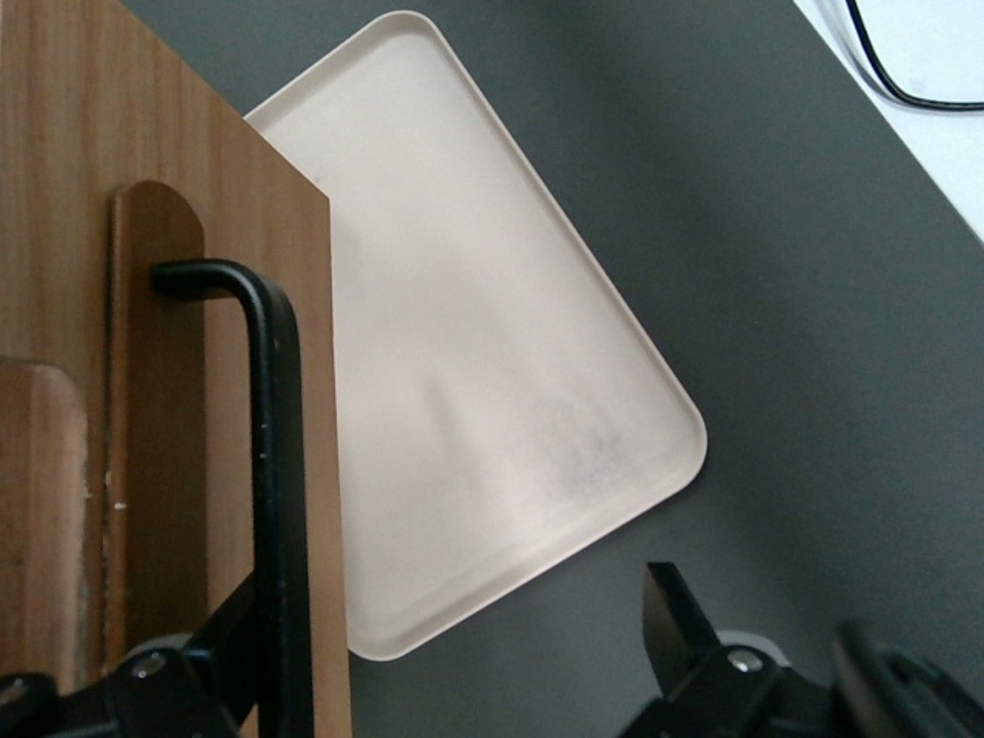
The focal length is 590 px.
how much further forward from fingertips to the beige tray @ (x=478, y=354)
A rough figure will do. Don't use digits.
two hundred forty-four millimetres
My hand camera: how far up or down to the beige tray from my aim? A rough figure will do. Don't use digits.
thirty-two millimetres up
